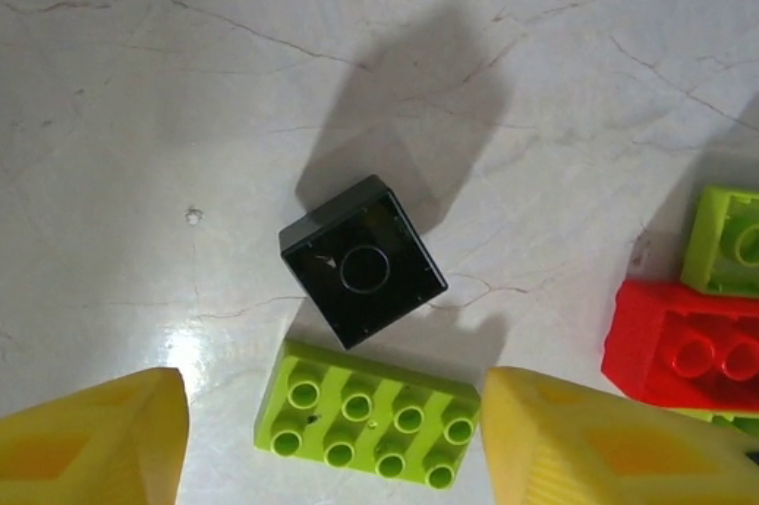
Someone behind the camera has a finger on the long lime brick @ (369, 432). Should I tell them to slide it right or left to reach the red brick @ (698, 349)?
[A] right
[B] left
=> [A]
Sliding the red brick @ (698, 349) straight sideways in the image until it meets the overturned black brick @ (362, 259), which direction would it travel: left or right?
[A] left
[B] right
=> [A]
